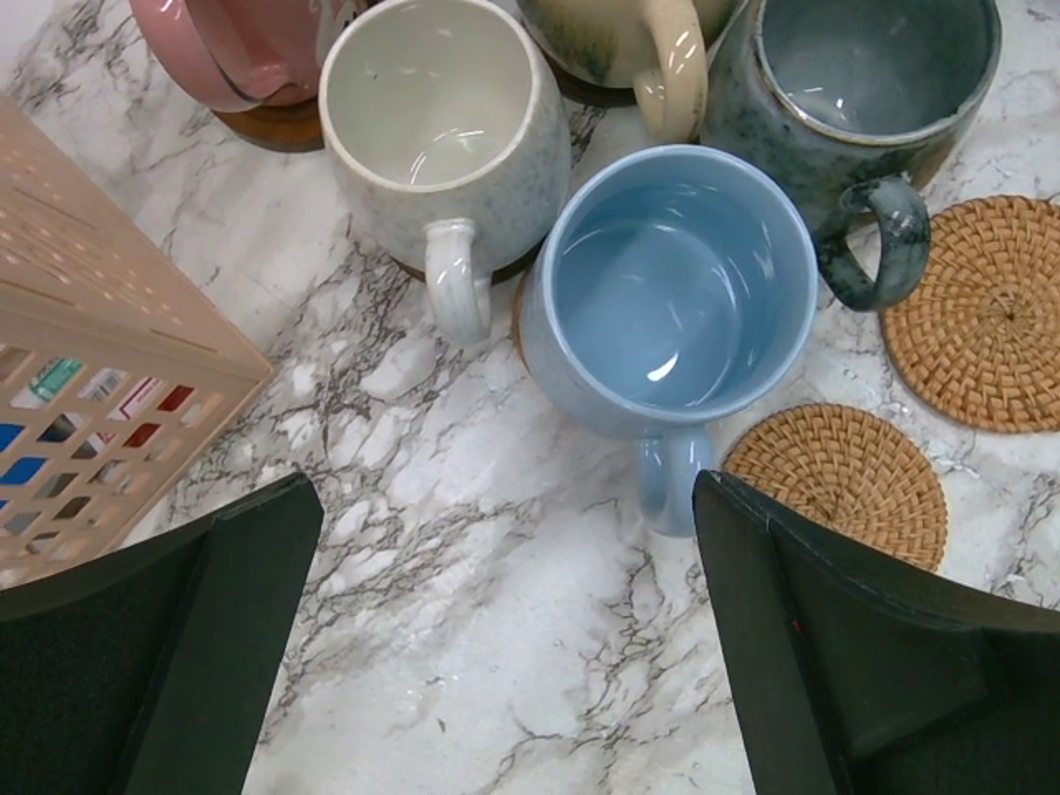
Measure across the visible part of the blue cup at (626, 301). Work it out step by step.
True size ≈ 8.6 cm
Edge pixels: (541, 252), (771, 386)
Size in the image = √((771 − 541)² + (386 − 252)²) = 266 px
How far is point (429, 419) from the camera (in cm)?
30.6
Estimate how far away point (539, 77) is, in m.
0.221
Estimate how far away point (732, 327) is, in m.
0.285
